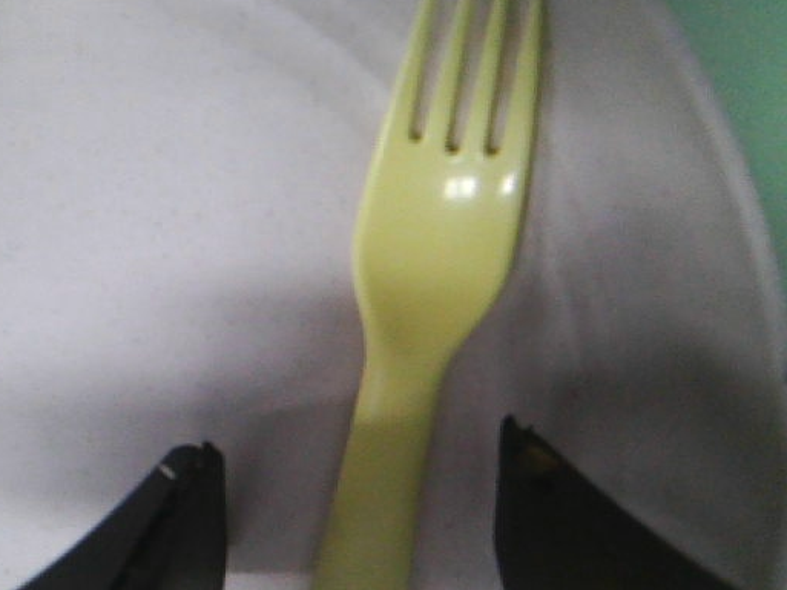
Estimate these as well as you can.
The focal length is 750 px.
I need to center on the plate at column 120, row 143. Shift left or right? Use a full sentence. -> The lateral correction needed for the plate at column 120, row 143 is to the left.
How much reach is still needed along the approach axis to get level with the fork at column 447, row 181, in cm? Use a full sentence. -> Projected onto the approach axis, the distance from the fingertips to the fork at column 447, row 181 comes to 1.6 cm.
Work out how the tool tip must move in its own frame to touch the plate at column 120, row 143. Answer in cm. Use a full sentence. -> Measured from the fingertips in the end effector's frame, the plate at column 120, row 143 lies 4.0 cm left, 5.0 cm up and 2.8 cm forward.
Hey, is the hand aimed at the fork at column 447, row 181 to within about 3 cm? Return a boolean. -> false
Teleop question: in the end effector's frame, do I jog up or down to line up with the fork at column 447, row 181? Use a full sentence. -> To aim directly at the fork at column 447, row 181, the end effector must shift, in its own frame, up.
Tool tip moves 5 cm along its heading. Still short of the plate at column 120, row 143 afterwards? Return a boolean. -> false
